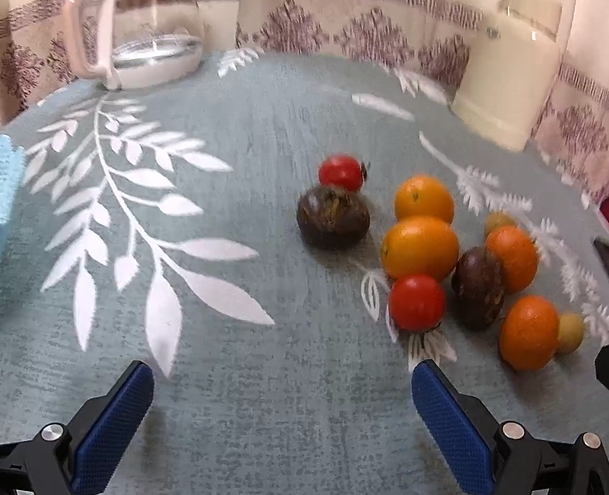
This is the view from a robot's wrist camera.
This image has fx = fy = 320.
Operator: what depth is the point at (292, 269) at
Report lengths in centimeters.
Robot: Roughly 16.5 centimeters from the viewpoint.
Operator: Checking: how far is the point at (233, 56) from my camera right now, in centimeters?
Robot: 43.1 centimeters or so.
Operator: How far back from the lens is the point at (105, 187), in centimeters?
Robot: It's 19.1 centimeters away.
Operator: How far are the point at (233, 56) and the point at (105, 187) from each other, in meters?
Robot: The distance is about 0.352 meters.
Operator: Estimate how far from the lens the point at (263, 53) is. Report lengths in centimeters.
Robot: I'd say 45.2 centimeters.
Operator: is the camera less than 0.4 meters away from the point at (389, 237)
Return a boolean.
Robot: True
